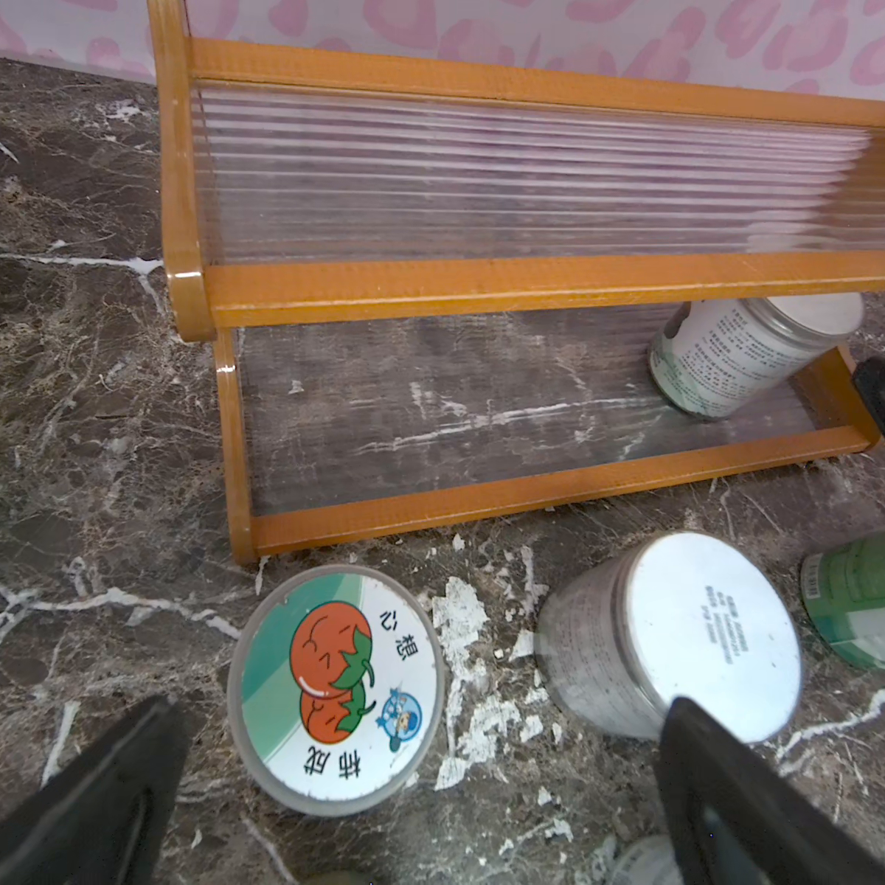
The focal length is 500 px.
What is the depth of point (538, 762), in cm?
27.0
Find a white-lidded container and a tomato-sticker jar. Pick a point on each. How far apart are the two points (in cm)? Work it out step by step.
White-lidded container: pixel (671, 622), depth ≈ 21.3 cm
Tomato-sticker jar: pixel (337, 680), depth ≈ 19.0 cm
Offset in the image plane ≈ 14.1 cm
Depth offset = 21.3 - 19.0 = 2.3 cm
Distance = √(offset in the image plane² + depth offset²) = √(14.1² + 2.3²) = 14.3 cm
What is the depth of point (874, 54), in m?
0.481
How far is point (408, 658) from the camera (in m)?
0.198
